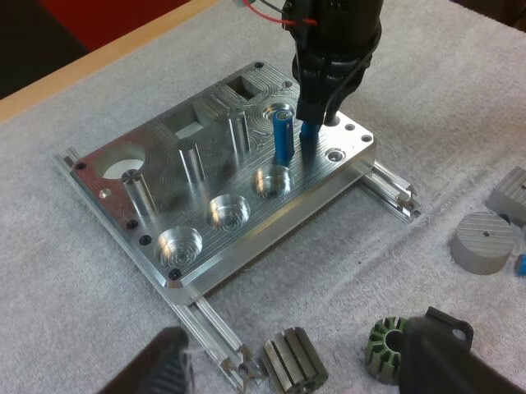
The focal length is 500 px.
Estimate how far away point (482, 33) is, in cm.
66.5
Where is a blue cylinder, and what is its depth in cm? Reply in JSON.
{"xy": [282, 119], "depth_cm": 43.8}
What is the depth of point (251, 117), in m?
0.510
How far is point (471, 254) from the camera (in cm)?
43.3
